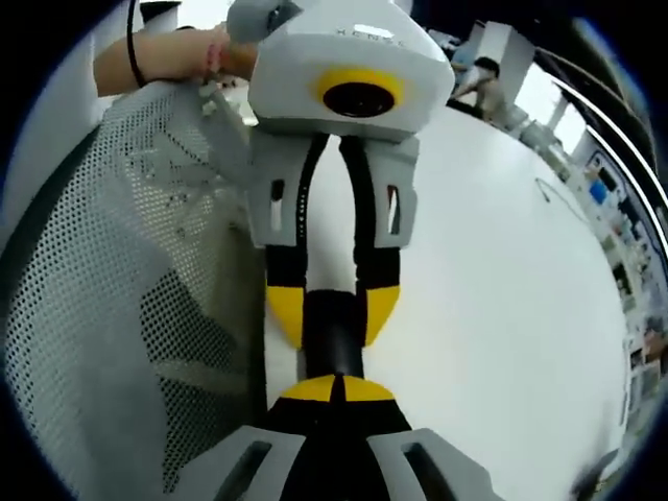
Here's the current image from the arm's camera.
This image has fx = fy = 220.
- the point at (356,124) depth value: 7.9 cm
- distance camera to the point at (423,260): 19.5 cm
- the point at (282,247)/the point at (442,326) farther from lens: the point at (442,326)
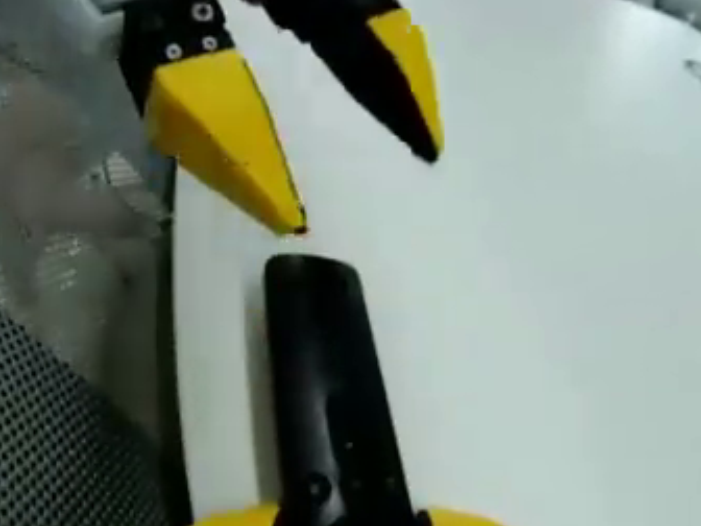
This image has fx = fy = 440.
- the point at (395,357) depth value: 15.8 cm
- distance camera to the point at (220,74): 9.0 cm
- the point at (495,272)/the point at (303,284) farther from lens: the point at (495,272)
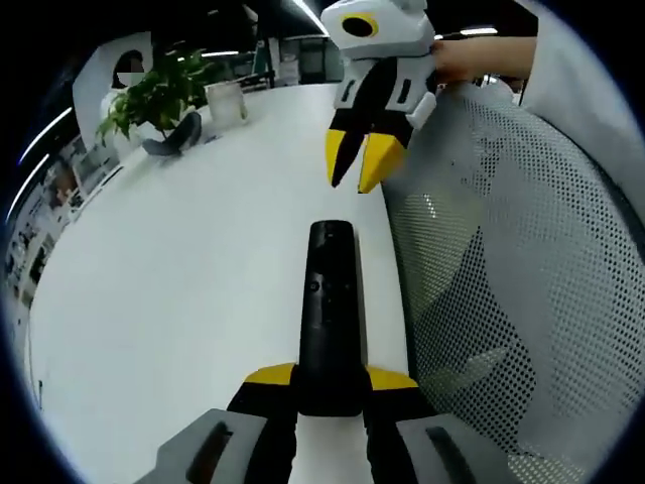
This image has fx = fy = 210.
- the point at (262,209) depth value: 22.4 cm
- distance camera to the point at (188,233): 20.5 cm
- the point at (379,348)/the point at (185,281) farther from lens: the point at (185,281)
